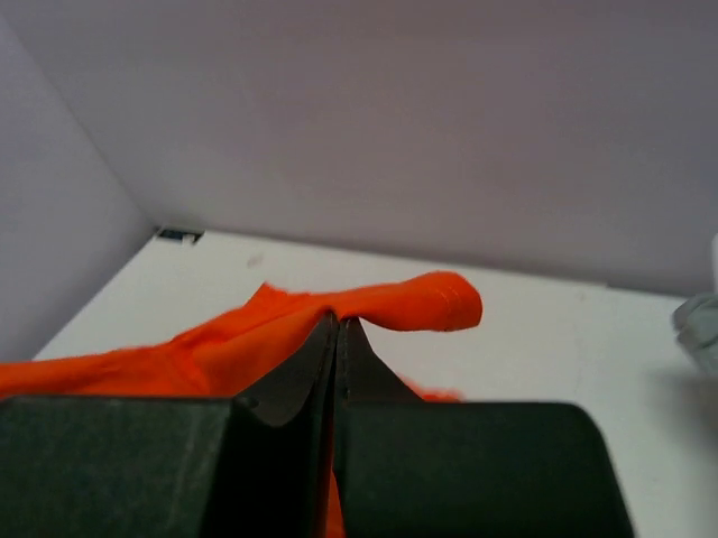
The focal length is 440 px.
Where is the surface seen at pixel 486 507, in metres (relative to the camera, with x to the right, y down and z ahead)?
(0.008, 0.015, 0.029)

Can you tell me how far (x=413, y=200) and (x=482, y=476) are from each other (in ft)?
1.955

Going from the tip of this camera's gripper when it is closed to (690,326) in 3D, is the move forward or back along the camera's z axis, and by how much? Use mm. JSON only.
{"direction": "forward", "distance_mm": 232}

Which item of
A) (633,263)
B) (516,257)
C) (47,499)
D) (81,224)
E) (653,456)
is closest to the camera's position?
(47,499)

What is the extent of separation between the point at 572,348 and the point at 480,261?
0.184m

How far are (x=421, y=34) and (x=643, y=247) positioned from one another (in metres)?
0.361

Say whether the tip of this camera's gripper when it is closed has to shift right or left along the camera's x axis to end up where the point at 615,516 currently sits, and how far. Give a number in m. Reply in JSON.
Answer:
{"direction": "right", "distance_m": 0.023}

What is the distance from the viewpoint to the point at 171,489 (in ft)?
0.097

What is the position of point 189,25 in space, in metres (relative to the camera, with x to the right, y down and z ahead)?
(-0.213, -0.313, 0.543)

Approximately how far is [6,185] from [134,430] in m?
0.854

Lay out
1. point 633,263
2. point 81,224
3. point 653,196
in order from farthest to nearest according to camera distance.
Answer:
point 81,224
point 633,263
point 653,196

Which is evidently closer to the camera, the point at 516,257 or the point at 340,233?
the point at 516,257

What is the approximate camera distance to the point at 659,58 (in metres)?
0.388

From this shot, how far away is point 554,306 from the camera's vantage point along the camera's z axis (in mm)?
560

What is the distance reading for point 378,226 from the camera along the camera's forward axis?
675 millimetres

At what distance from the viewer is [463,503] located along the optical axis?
0.029 m

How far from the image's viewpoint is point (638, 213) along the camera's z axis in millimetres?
499

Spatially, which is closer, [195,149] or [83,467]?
[83,467]

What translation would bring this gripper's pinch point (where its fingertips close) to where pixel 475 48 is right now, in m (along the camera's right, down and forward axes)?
(0.123, -0.246, 0.290)

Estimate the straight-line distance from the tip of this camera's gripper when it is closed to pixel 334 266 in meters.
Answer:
0.556

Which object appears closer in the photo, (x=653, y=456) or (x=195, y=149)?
(x=653, y=456)

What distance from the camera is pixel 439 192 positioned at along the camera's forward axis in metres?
0.584

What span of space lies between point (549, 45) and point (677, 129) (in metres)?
0.150

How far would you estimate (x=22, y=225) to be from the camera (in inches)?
27.84

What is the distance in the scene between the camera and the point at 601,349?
1.653 ft

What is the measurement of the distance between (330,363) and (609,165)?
48.3cm

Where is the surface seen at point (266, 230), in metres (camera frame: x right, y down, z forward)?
(-0.166, -0.081, 0.786)
